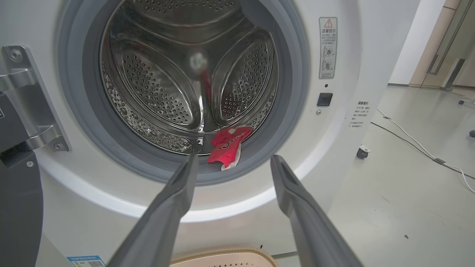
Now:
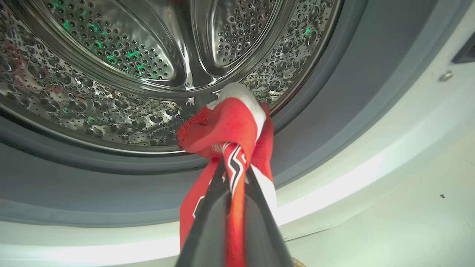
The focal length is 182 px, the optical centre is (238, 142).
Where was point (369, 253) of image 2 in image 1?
out of view
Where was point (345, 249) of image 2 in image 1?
out of view
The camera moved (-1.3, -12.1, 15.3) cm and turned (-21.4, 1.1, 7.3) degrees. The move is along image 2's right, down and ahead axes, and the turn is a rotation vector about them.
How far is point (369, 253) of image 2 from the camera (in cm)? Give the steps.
Match in image 1: out of view, so can't triangulate
Estimated depth ≈ 45.4 cm
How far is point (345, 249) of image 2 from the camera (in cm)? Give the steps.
Match in image 1: out of view, so can't triangulate
Estimated depth ≈ 45.5 cm
